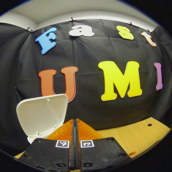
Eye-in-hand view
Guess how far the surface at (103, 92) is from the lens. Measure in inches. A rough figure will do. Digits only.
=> 19
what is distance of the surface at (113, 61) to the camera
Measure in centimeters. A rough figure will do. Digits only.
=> 50
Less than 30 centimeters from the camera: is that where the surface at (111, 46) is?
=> no
